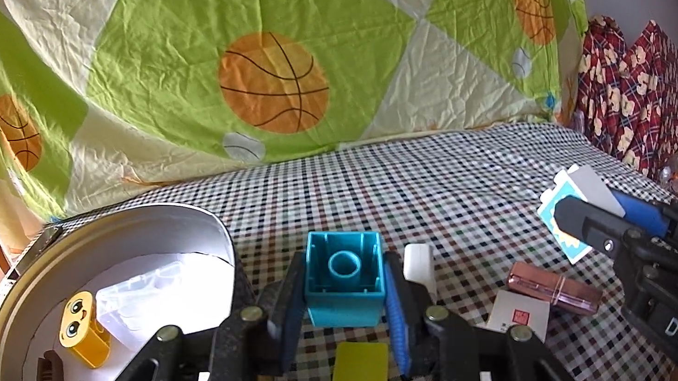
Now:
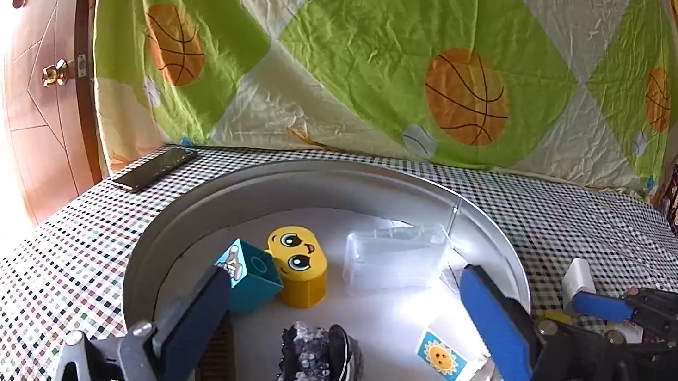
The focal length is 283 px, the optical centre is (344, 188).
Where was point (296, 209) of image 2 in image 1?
[113, 266]
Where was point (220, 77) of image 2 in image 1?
[57, 150]
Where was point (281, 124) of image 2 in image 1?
[116, 176]
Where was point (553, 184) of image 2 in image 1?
[419, 139]
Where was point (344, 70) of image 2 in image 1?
[143, 106]
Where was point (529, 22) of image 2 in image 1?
out of view
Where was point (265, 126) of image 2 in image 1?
[106, 183]
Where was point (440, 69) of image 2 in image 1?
[232, 65]
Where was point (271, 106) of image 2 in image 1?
[100, 163]
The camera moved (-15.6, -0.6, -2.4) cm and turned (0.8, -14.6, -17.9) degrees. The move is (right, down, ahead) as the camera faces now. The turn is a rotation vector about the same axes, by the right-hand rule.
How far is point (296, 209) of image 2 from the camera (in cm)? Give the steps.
Same point in image 1: (113, 266)
Lens distortion: too large to triangulate
Estimated depth ≈ 31.0 cm
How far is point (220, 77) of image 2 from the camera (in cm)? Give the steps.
Same point in image 1: (57, 150)
Lens distortion: too large to triangulate
Estimated depth ≈ 43.2 cm
